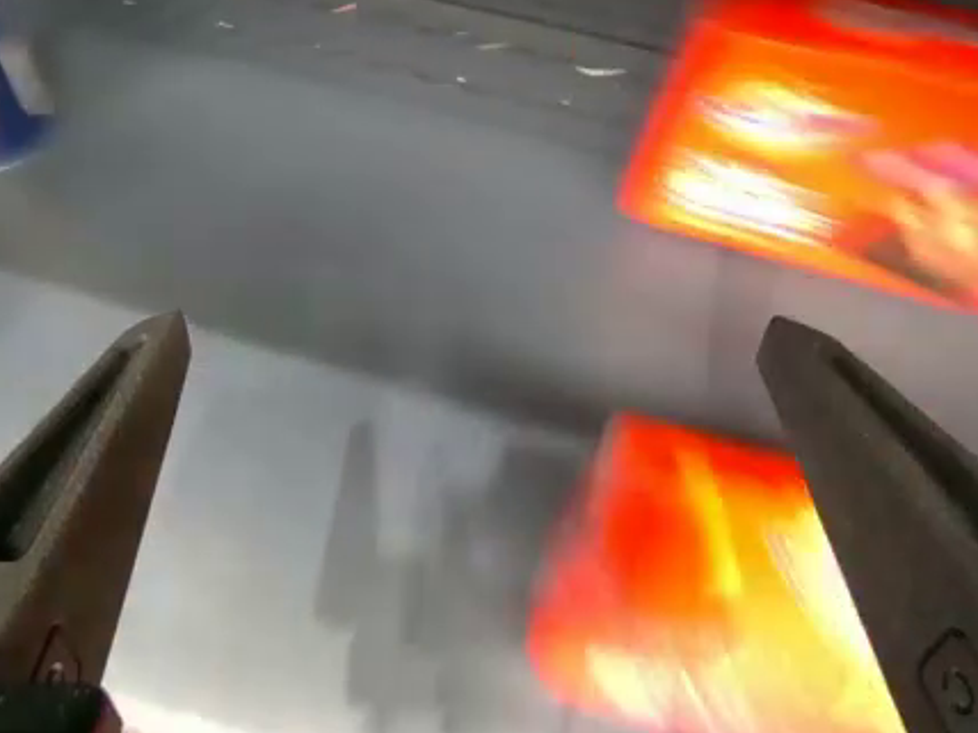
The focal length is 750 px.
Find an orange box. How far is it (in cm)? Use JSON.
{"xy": [899, 142], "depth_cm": 27.7}
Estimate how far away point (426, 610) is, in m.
0.270
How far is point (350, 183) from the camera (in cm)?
37.4
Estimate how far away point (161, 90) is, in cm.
39.8
